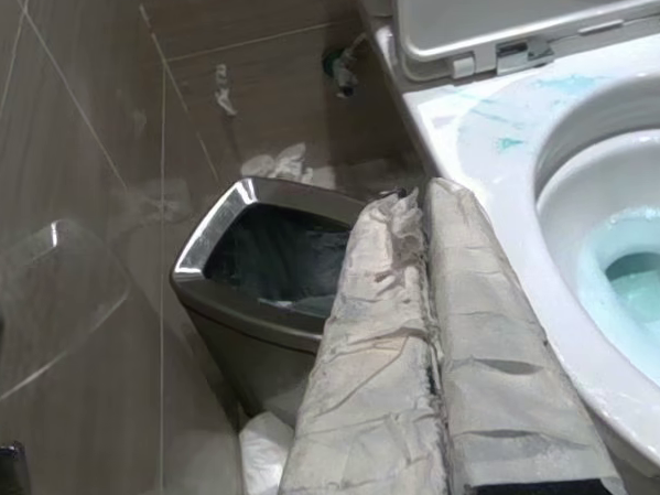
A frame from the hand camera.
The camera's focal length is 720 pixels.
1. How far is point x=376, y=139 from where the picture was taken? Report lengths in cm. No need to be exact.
118
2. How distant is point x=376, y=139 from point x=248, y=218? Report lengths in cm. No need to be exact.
42
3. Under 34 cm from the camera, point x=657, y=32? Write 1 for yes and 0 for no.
0
